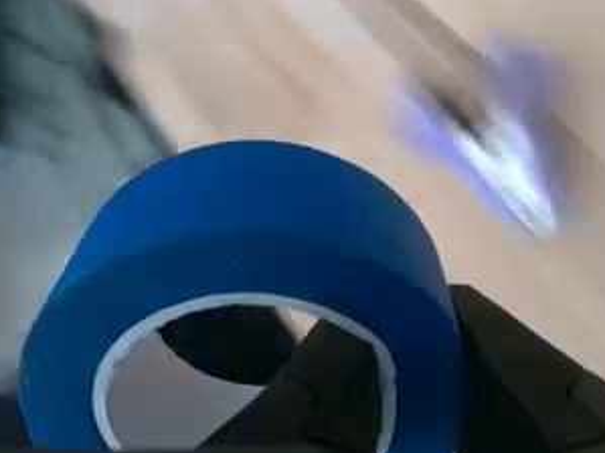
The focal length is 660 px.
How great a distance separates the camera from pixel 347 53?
0.266m

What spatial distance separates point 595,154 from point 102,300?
0.501ft

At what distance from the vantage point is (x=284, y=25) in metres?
0.296

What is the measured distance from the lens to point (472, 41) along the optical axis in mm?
213

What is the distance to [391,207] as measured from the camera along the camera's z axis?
0.320 ft

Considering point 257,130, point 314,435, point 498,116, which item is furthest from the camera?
point 257,130

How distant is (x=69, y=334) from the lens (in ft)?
0.288

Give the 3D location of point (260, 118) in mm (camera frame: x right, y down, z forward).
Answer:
(-21, -55, 331)

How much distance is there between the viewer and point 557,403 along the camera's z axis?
0.066m

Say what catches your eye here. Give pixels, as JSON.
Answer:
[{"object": "blue tape roll", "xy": [249, 310]}]

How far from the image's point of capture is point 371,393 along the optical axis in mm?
74

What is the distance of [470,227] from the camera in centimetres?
23.3

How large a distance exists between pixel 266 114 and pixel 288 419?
271mm

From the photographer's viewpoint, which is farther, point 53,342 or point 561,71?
point 561,71

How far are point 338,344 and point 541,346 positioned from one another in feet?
0.082

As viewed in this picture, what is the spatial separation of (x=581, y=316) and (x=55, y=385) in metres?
0.165

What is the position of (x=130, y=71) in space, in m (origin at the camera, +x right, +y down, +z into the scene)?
(-0.117, -0.106, 0.452)

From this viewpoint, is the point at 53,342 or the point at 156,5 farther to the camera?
the point at 156,5
